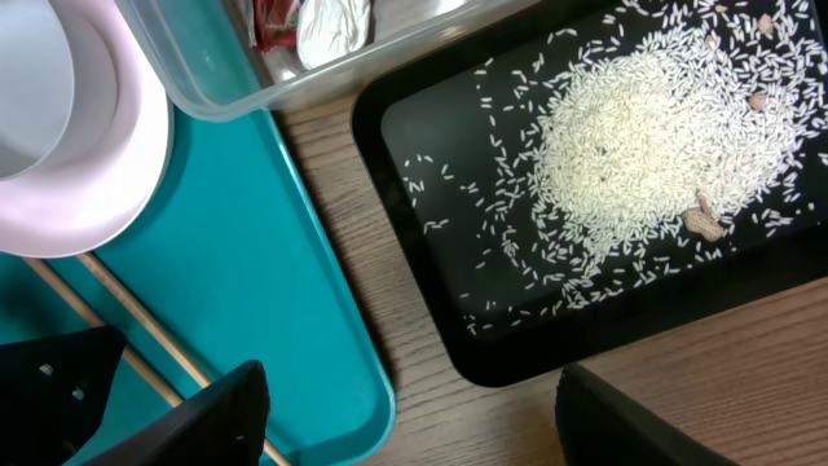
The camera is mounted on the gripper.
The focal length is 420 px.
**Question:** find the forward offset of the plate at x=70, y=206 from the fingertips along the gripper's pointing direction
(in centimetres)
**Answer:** around 18.2 cm

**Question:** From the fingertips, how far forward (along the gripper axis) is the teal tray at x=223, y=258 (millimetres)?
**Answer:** around 174 mm

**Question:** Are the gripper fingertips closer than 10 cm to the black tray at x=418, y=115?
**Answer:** nope

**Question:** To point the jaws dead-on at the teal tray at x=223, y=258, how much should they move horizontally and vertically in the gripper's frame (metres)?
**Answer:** left: 0.126 m and down: 0.061 m

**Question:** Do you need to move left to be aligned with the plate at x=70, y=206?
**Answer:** yep

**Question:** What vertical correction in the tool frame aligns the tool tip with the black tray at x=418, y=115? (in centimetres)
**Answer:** up: 2.9 cm

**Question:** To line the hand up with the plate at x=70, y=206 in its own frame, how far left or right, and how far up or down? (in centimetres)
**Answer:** left: 22.5 cm and down: 2.8 cm

